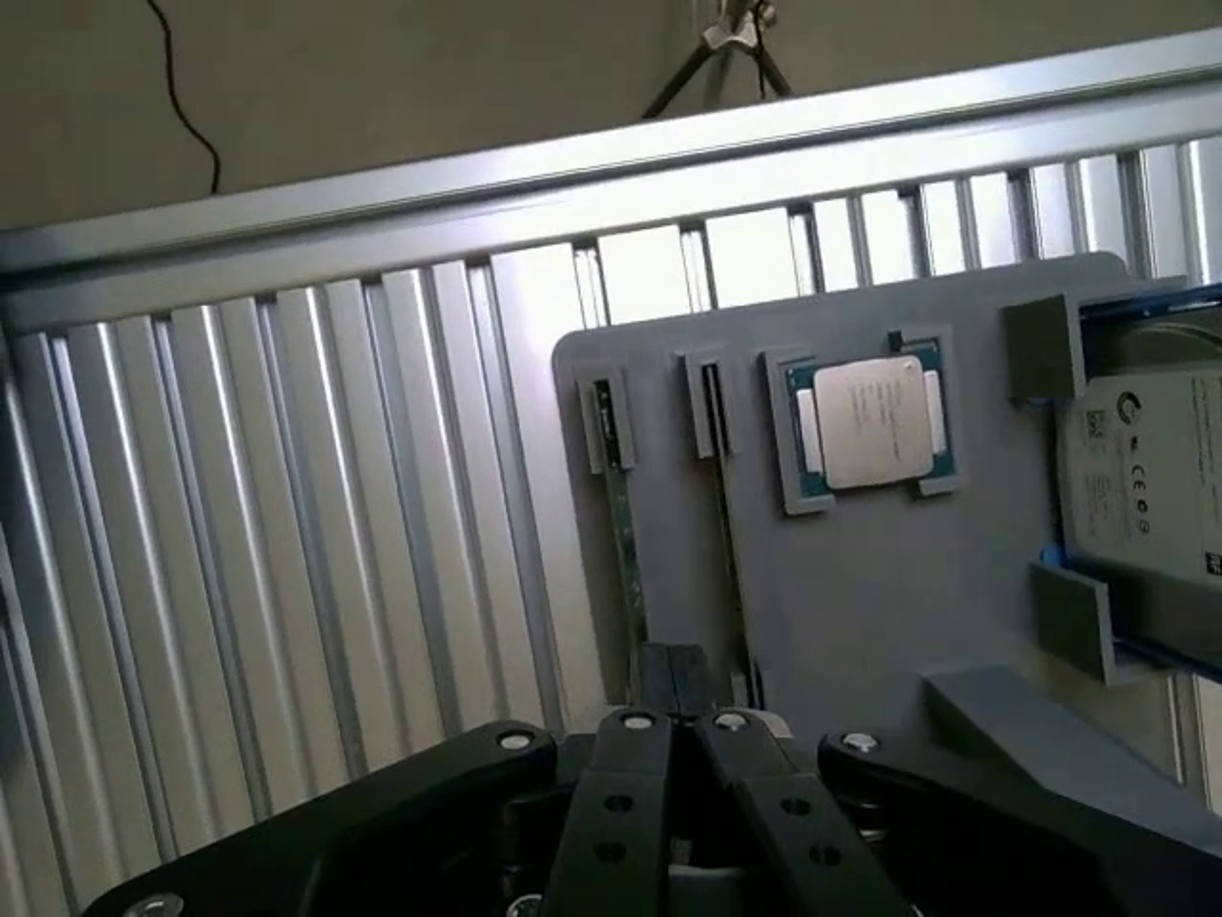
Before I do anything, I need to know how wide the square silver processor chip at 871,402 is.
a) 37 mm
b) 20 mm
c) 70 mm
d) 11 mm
a
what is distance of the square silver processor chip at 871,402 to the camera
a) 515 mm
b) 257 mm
b
